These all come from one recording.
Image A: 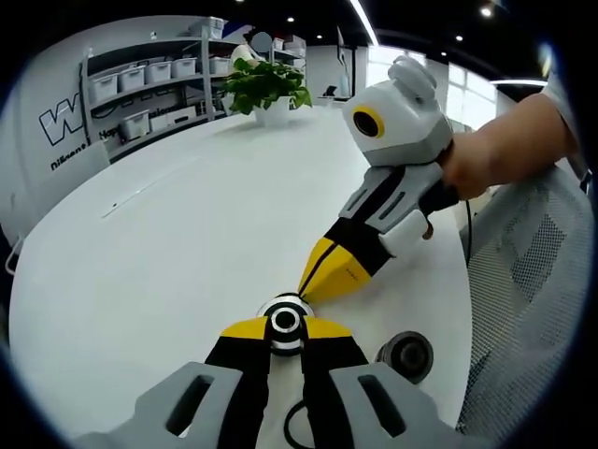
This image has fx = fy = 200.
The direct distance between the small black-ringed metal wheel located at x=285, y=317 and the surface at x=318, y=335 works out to 1.6 inches.
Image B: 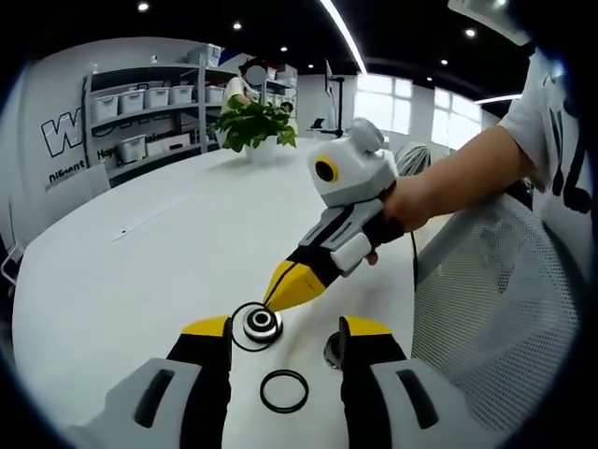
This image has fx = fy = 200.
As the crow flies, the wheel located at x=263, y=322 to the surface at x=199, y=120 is 103.0 inches.
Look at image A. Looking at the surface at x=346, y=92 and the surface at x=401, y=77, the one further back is the surface at x=346, y=92.
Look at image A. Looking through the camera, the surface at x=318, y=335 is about 3.4 inches away.
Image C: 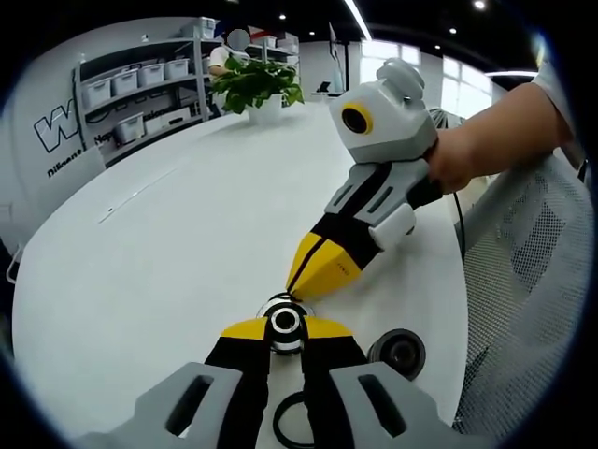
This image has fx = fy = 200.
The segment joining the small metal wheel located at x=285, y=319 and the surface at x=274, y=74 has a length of 29.7 inches.
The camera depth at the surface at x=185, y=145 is 23.0 inches.
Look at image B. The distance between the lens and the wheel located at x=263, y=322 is 7.3 inches.
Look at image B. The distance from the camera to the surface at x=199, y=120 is 79.4 inches.
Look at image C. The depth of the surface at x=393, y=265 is 7.0 inches.
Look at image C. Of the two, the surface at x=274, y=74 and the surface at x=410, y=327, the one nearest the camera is the surface at x=410, y=327.
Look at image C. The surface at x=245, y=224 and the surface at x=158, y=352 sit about 6.7 inches from each other.
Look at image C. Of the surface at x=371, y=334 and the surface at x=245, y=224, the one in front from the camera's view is the surface at x=371, y=334.
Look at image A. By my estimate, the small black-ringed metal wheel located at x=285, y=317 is 4.9 inches from the camera.
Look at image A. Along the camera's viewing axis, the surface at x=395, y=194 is 4.7 inches out.
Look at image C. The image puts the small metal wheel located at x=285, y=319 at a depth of 4.9 inches.
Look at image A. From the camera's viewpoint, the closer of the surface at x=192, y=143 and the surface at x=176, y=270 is the surface at x=176, y=270.
